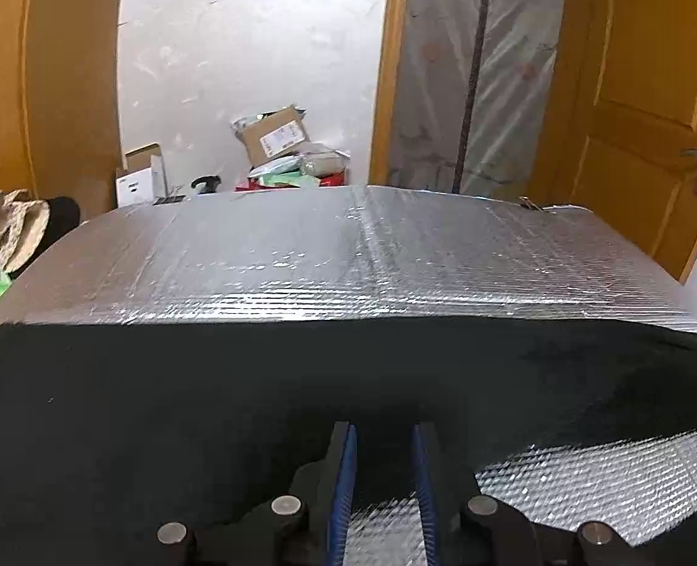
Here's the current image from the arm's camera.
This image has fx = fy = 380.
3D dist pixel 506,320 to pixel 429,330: 2.9in.
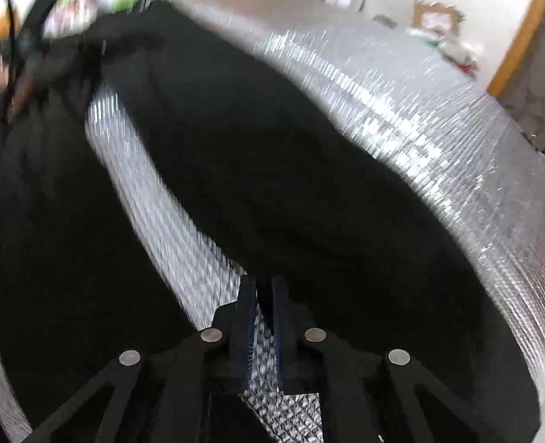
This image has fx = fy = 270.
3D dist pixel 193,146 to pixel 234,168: 1.6in.
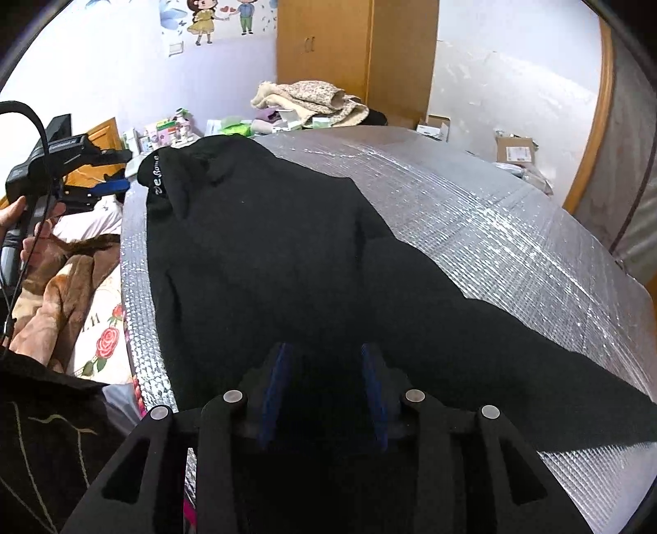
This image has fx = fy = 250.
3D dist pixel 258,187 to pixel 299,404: 9.3in.
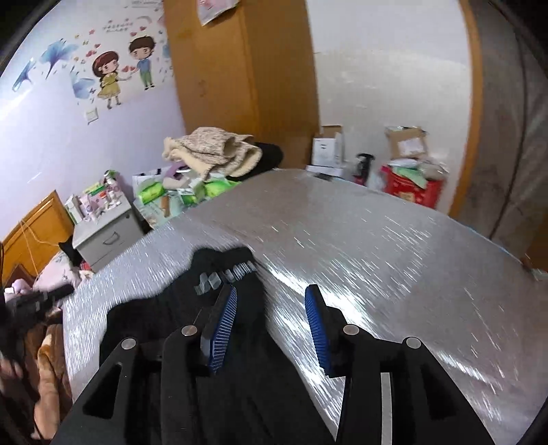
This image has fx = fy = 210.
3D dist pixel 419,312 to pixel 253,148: 29.8in.
